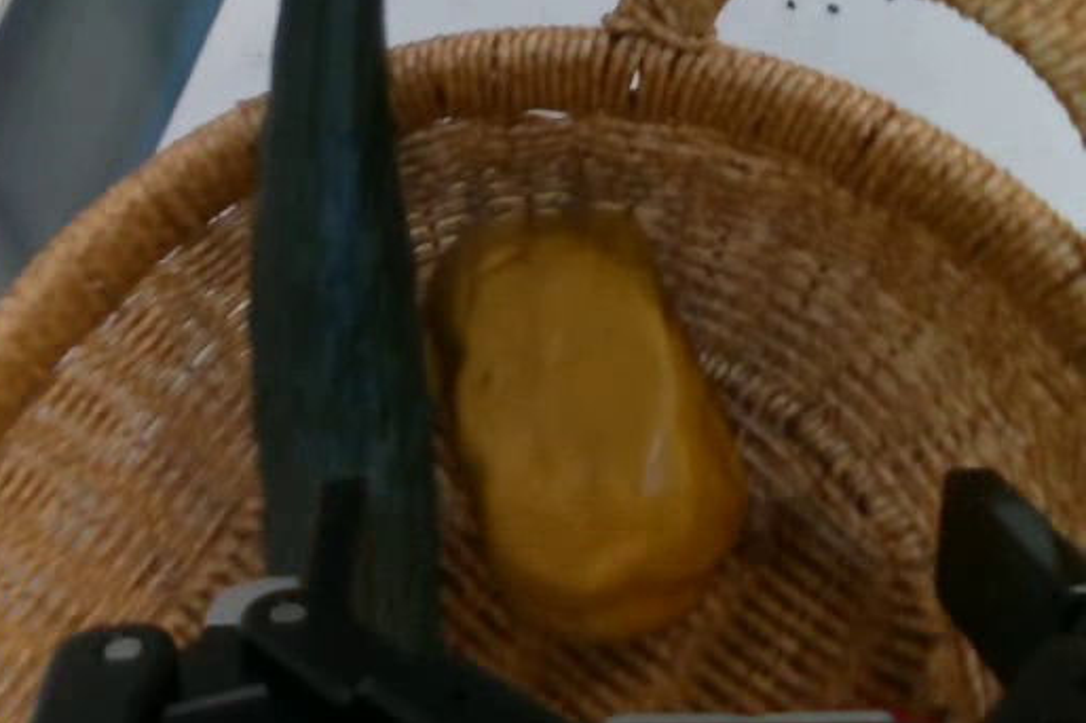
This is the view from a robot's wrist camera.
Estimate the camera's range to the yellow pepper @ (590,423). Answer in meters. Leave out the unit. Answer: 0.253
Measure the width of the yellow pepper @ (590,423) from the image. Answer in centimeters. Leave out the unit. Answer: 5.3
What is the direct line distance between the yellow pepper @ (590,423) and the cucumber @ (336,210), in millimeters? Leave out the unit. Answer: 66
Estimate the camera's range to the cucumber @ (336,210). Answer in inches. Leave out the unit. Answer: 9.5
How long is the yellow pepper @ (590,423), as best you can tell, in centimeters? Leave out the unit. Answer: 9.2
